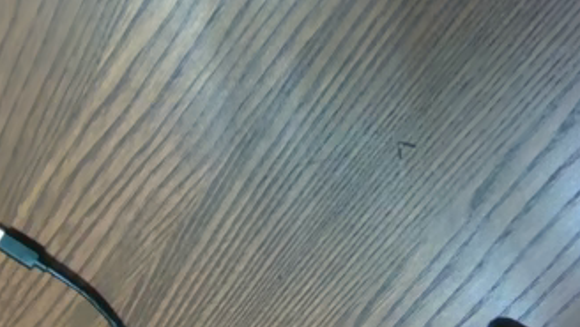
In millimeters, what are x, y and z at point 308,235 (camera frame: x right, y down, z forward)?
(7, 34, 276)

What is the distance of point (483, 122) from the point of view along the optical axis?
0.251 m

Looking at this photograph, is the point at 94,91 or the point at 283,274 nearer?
the point at 94,91

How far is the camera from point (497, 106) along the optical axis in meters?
0.248

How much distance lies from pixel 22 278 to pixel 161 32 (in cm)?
16.2

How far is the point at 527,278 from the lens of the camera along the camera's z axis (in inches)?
10.79

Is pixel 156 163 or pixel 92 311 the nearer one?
pixel 156 163

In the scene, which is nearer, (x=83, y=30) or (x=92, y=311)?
(x=83, y=30)

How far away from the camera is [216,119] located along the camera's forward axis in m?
0.260

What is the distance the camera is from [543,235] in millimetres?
266

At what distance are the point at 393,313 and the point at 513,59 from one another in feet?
0.422

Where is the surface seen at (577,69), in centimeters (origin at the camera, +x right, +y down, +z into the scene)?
(11.0, -3.7, 24.0)

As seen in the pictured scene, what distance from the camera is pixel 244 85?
25.3cm

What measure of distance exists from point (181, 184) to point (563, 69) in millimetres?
168

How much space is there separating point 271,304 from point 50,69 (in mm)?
158

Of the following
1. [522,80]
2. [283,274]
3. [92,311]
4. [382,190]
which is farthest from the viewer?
[92,311]

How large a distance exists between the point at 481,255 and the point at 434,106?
7.2 centimetres

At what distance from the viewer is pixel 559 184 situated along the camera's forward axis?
258 millimetres

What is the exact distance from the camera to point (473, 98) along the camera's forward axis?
247mm

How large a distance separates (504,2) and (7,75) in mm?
221

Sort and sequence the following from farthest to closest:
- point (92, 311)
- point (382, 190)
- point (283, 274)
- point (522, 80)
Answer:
1. point (92, 311)
2. point (283, 274)
3. point (382, 190)
4. point (522, 80)

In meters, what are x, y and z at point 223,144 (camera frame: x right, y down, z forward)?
(-0.031, -0.009, 0.264)

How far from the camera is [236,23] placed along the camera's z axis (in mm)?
243
